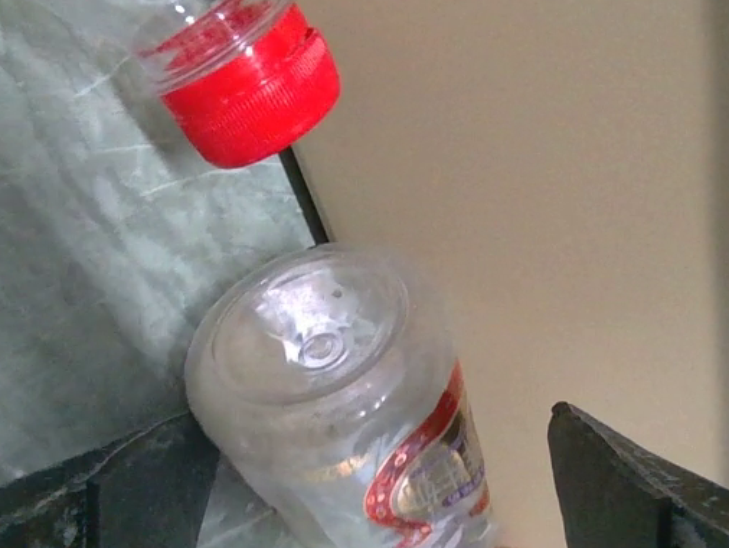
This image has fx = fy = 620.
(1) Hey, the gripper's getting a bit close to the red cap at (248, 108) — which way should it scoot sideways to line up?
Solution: Left.
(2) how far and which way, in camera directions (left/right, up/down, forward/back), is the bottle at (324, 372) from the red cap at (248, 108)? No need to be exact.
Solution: 12 mm to the right; 47 mm down; 11 mm forward.
